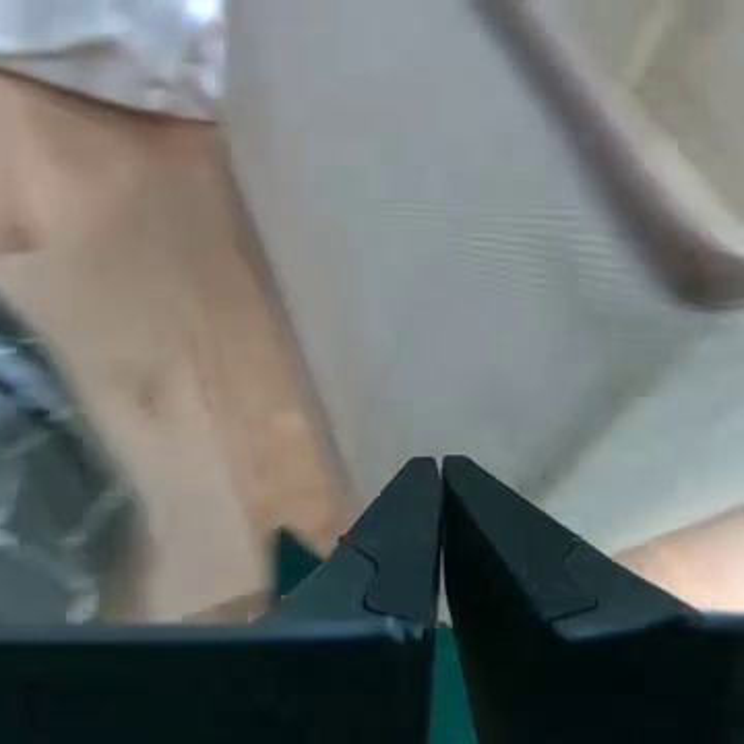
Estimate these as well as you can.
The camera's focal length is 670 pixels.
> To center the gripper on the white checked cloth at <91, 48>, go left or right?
left
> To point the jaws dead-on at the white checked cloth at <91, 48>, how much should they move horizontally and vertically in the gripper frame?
left: 0.155 m, up: 0.092 m
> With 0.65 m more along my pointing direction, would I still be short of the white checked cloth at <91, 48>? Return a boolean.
false
